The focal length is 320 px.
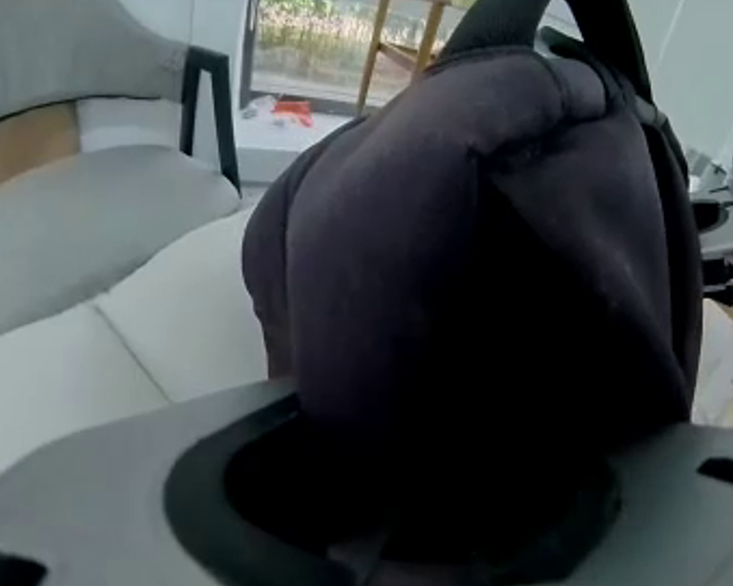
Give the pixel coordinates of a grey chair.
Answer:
(48,150)

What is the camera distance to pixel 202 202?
1.451 ft

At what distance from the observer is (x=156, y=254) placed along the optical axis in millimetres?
361

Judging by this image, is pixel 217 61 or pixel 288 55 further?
pixel 288 55

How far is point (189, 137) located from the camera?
55.6 cm

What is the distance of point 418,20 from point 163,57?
703 mm

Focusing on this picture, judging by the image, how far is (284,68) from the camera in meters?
0.804

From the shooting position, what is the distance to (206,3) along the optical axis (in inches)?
16.82

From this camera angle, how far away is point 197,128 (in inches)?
22.01

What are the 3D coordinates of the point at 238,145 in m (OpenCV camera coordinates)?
(-0.310, -0.337, 0.691)

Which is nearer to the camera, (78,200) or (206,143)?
(78,200)

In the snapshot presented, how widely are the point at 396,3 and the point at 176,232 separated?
83.5 centimetres

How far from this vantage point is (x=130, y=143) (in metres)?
0.611

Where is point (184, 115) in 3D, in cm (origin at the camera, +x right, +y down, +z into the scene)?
(-35.9, -32.4, 52.0)

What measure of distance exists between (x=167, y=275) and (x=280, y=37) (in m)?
0.799

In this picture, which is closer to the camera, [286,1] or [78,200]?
[78,200]

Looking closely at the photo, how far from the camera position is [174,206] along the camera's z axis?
0.419 m

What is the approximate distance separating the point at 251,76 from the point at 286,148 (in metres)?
0.322
